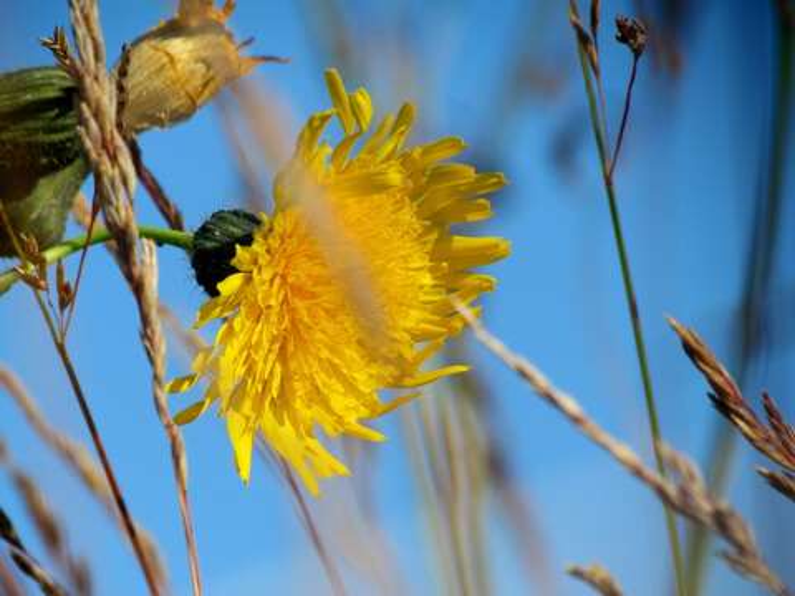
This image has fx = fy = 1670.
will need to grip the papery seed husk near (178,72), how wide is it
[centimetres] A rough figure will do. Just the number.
1
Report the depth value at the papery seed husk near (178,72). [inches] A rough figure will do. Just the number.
8
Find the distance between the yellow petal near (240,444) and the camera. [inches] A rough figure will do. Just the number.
7
